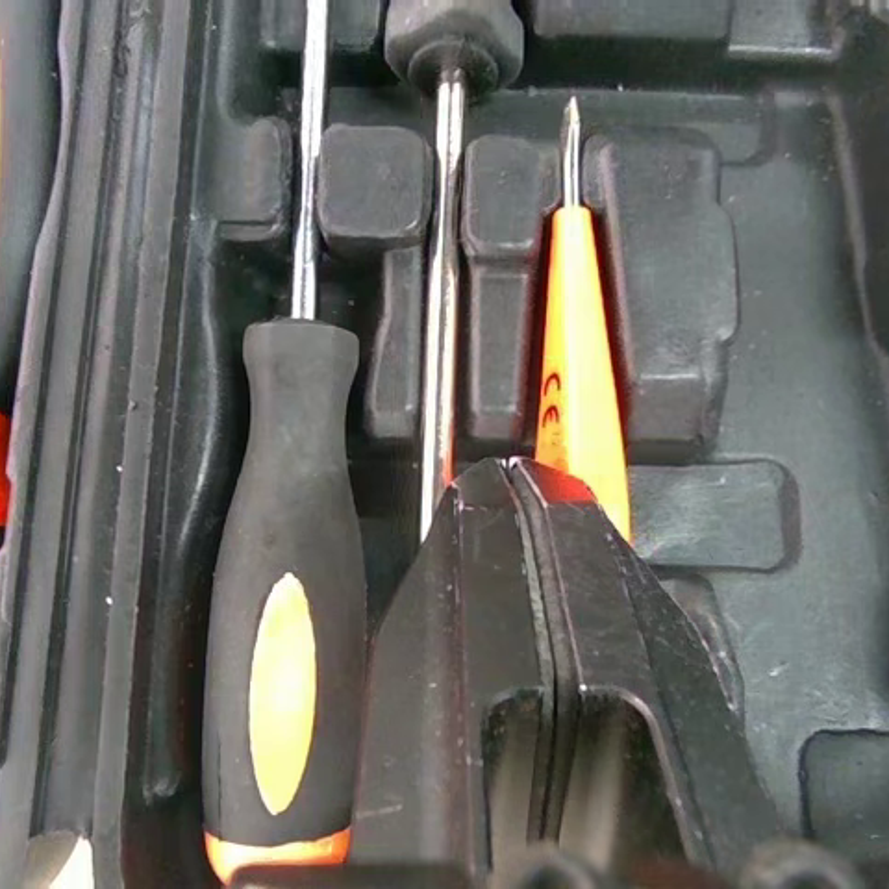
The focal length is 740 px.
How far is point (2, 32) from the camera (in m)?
0.112
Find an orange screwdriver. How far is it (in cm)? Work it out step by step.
Position in the image: (582, 343)
Opposite edges: (535, 324), (613, 320)
Apparent size = sqrt((613 - 535)**2 + (324 - 320)**2) = 78 px
True size ~ 1.2 cm
Distance = focal length * true size / apparent size = 740 * 1.2 / 78 = 11.4 cm
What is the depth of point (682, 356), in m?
0.105
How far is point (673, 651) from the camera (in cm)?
6.3
